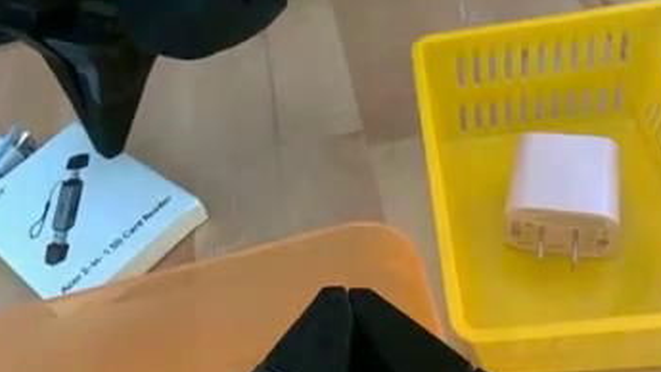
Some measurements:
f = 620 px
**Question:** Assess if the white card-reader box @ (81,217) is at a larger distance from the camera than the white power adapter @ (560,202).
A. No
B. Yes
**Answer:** B

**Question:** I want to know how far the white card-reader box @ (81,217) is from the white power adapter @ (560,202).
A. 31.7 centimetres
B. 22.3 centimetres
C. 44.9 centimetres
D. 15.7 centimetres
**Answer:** B

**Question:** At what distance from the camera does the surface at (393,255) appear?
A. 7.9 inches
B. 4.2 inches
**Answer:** A

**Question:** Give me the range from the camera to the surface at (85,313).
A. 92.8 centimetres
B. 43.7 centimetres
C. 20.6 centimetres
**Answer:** C

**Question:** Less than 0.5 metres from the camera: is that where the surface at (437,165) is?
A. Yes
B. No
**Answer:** A

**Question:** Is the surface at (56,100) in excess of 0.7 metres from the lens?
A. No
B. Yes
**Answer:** A

